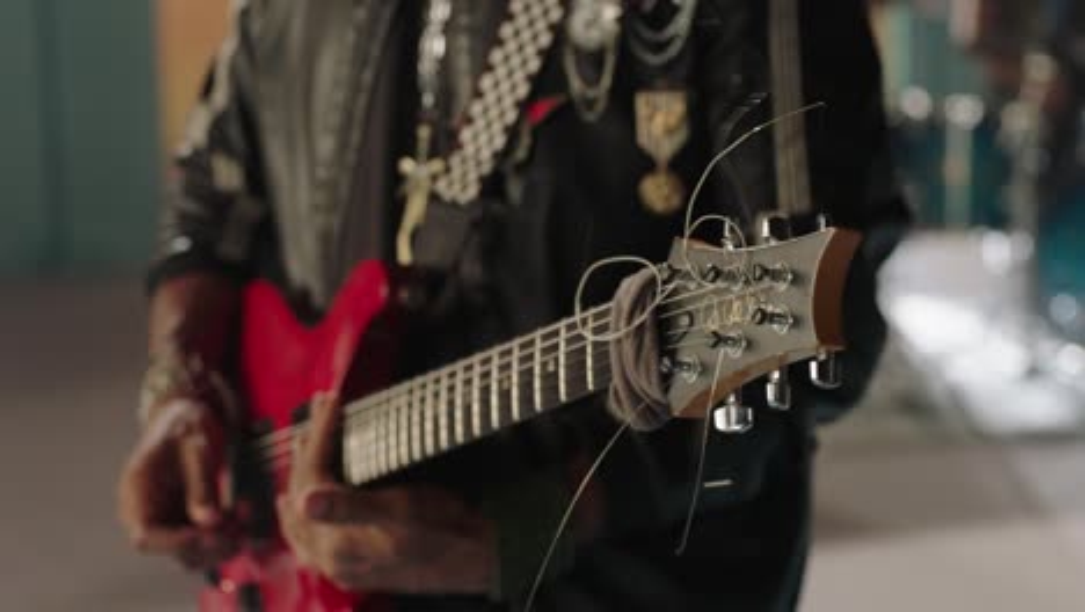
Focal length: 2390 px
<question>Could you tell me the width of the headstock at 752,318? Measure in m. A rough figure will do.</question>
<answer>Close to 0.11 metres.</answer>
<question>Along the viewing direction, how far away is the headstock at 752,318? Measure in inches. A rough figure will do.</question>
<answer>49 inches.</answer>
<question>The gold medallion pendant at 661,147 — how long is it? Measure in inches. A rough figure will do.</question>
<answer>I'd say 3 inches.</answer>
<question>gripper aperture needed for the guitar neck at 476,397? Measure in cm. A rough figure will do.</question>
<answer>I'd put it at 5 centimetres.</answer>
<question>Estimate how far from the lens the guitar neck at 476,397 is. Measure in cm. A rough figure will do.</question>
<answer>It's about 155 centimetres away.</answer>
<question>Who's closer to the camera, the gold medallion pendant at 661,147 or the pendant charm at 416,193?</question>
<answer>The gold medallion pendant.</answer>
